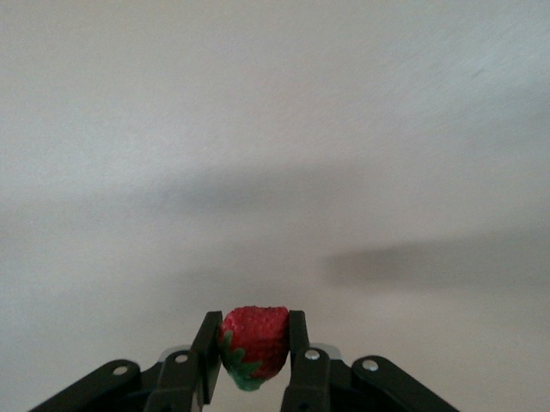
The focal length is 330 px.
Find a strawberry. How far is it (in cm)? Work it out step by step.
Position in the image: (253, 339)
Endpoints: (253, 306), (253, 390)
Apparent size = 390 - 306 = 84 px
Actual size ≈ 3.3 cm
Depth = focal length × actual size / apparent size = 330 × 3.3 / 84 = 13.0 cm
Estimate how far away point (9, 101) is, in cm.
26.3
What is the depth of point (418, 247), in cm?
21.1
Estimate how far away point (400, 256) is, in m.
0.215
